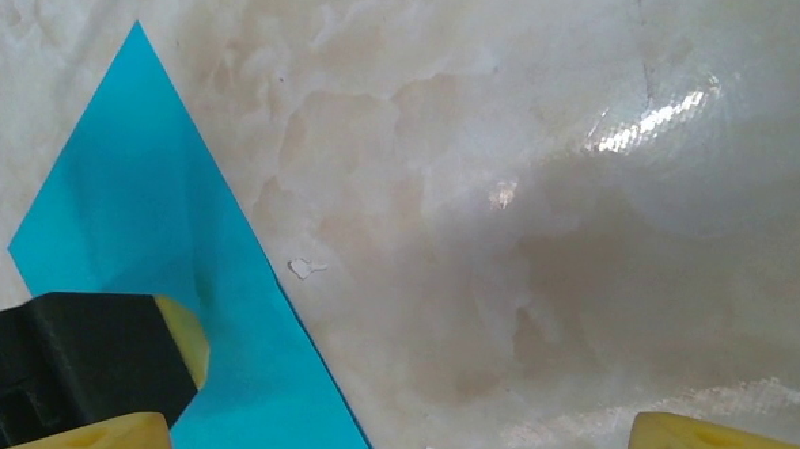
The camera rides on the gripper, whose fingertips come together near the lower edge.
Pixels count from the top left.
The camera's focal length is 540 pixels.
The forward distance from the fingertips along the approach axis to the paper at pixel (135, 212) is 5.4 in.
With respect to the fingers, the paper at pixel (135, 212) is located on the left.
